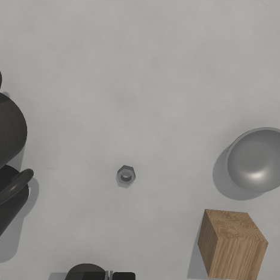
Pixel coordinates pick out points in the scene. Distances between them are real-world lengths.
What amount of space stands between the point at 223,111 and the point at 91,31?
163mm

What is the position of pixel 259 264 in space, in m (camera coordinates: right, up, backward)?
(0.131, -0.138, -0.280)

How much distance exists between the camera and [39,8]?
0.245m

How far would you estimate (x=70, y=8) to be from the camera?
0.804ft

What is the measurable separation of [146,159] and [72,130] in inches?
3.61

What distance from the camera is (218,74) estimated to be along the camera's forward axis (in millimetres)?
267

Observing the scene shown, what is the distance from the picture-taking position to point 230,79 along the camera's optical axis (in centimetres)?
26.9

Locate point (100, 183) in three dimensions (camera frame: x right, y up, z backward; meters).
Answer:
(-0.048, -0.053, -0.306)

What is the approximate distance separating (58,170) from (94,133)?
0.066 meters

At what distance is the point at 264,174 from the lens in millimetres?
296

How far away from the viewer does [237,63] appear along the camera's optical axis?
264 millimetres

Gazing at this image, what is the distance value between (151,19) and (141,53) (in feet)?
0.108

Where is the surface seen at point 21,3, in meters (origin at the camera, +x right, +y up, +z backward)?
(-0.116, 0.133, -0.243)

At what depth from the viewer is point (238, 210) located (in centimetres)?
32.1

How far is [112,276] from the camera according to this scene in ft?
0.478

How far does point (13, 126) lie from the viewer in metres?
0.253
